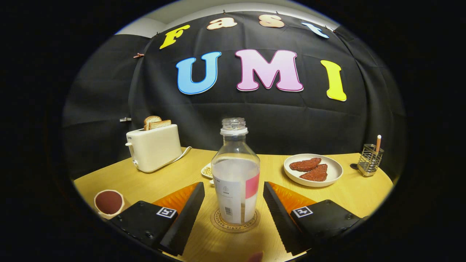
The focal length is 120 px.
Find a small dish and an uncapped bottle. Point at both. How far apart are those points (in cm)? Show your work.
Small dish: at (207, 170), depth ~ 32.1 cm
Uncapped bottle: at (236, 174), depth ~ 11.0 cm
Difference across the image ~ 11.0 cm
Depth difference = 32.1 - 11.0 = 21.1 cm
Total distance = sqrt(difference across the image**2 + depth difference**2) = sqrt(11.0**2 + 21.1**2) = 23.8 cm
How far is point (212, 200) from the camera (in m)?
0.201
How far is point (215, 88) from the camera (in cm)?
58.8
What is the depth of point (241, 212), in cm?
12.1
